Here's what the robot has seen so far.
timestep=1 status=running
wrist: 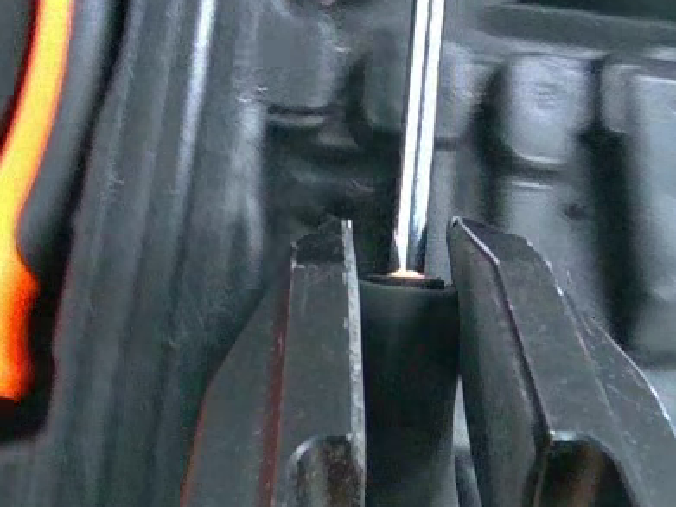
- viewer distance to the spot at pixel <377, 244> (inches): 4.2
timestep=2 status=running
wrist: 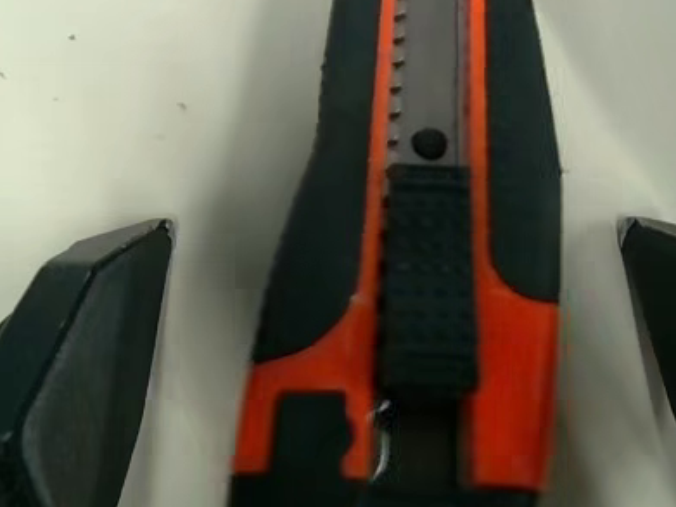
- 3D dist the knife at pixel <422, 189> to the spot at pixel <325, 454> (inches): 1.3
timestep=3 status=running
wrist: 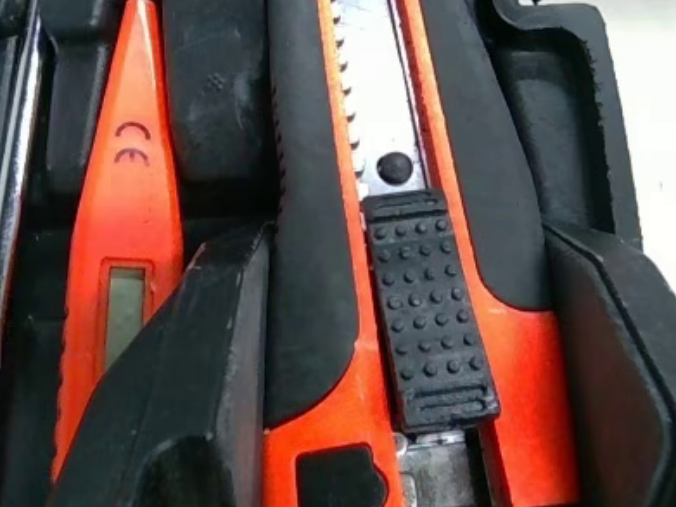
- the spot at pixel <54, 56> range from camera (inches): 4.8
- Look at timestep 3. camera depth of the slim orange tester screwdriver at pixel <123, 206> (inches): 4.1
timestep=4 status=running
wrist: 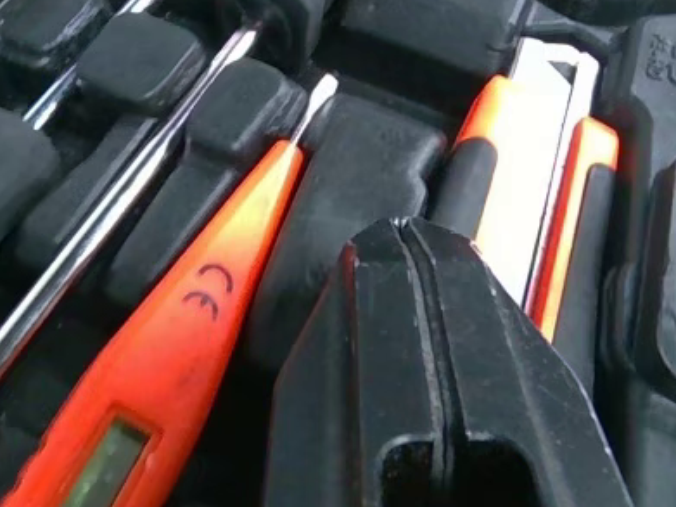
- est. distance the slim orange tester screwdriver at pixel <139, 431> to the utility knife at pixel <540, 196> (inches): 2.9
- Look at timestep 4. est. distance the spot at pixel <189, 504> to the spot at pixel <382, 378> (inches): 1.7
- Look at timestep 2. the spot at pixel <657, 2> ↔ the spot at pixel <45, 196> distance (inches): 4.3
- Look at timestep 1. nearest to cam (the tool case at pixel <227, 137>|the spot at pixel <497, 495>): spot at pixel <497, 495>
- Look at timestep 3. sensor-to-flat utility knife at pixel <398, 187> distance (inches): 4.1
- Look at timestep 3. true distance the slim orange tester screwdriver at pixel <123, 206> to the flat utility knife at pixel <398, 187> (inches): 1.7
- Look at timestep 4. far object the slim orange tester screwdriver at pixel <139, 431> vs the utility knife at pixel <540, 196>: utility knife
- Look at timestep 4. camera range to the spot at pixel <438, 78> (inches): 5.2
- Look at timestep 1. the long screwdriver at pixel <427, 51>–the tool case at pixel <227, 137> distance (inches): 1.4
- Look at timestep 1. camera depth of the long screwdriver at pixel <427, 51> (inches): 4.2
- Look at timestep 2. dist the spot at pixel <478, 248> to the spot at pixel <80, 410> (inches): 1.8
